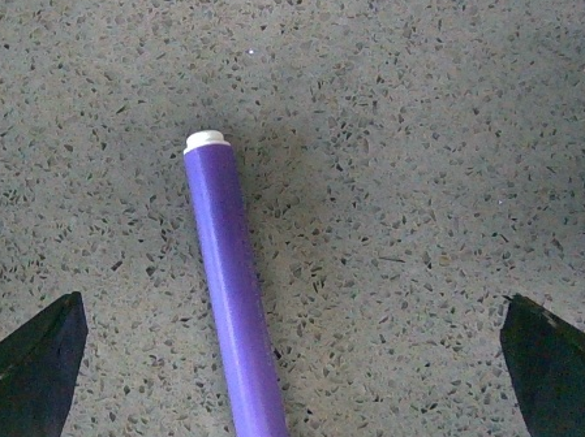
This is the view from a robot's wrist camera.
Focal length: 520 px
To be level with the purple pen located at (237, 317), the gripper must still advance 0.039 meters.
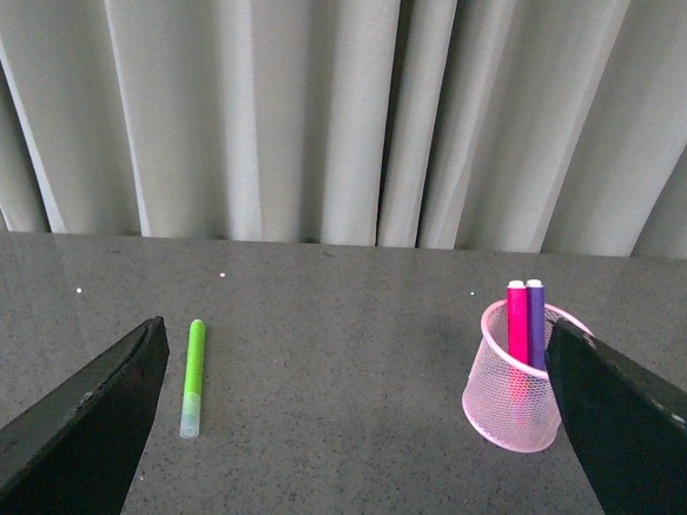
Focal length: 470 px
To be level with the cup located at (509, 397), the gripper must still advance 0.181 meters.
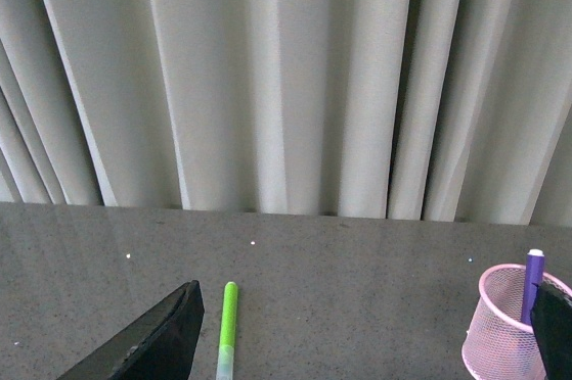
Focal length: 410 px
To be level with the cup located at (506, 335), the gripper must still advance 0.180 meters.
